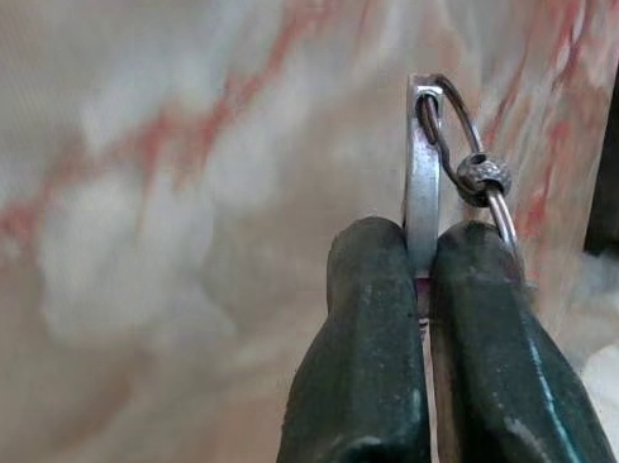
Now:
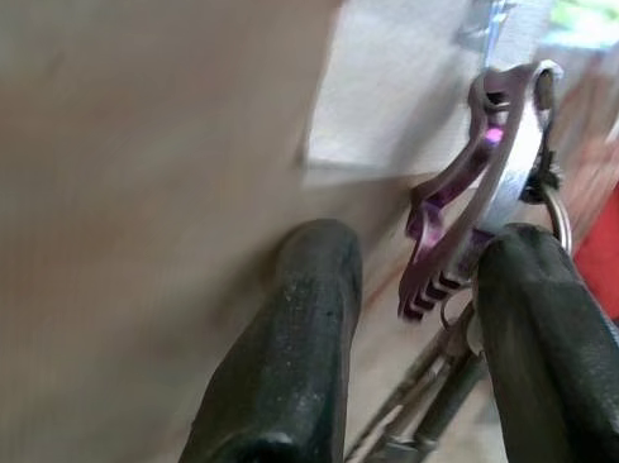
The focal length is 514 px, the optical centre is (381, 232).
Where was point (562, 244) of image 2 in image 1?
on the gripper
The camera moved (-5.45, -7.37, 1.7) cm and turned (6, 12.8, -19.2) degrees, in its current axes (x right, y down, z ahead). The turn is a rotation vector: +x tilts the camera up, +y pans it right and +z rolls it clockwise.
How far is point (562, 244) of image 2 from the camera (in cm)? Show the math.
Match in image 1: it moves with the camera, so can't triangulate
Depth by eye ≈ 9.0 cm
